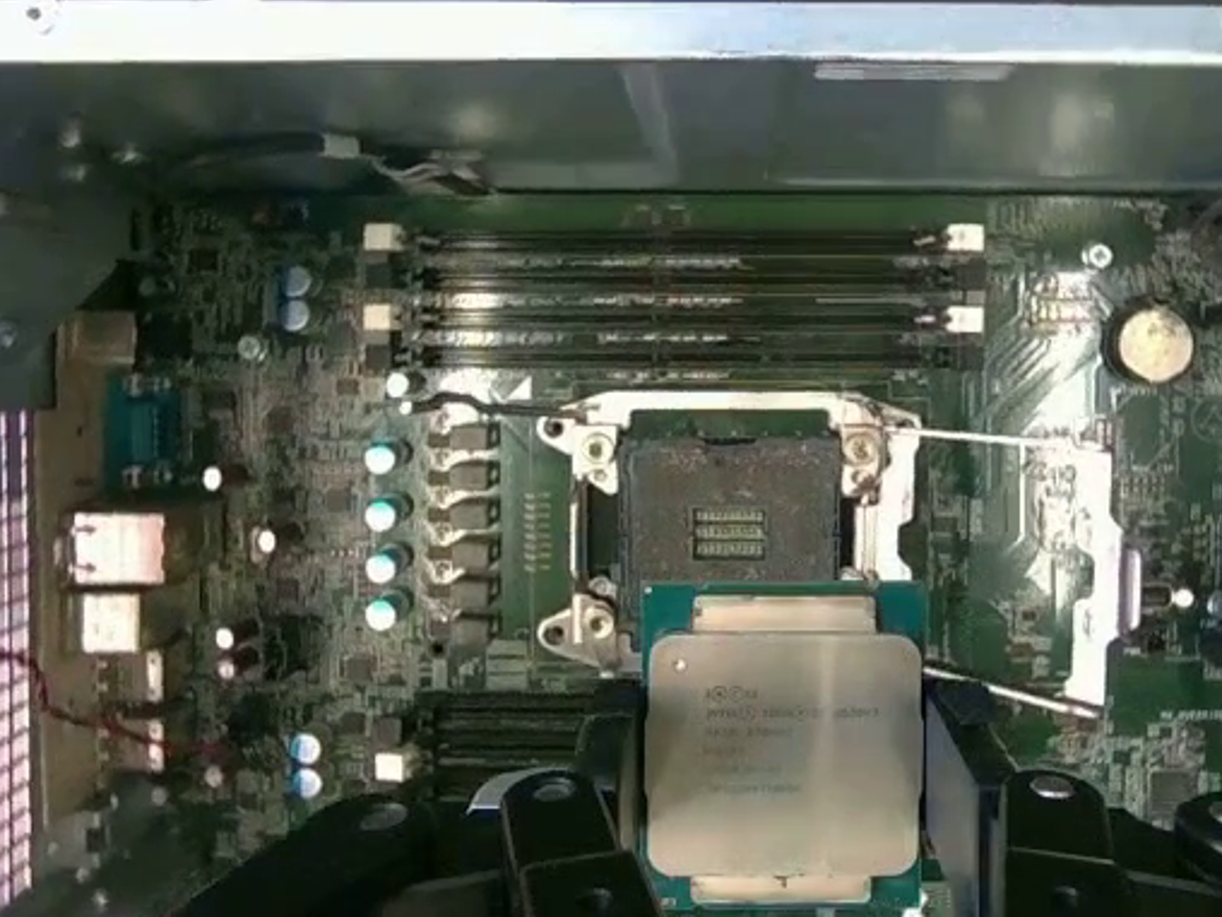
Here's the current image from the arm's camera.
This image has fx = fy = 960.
- What's the minimum gripper opening that fits around the coin battery at pixel [1143, 342]? [inches] A rough figure will do.
- 1 inch
- Depth estimate for the socket at pixel [730, 511], please.
A) 5 inches B) 3 inches C) 10 inches
- C) 10 inches
- Kindly provide the distance between the cpu at pixel [782, 749] and the coin battery at pixel [1143, 342].
A) 2 inches B) 6 inches C) 4 inches D) 10 inches
- B) 6 inches
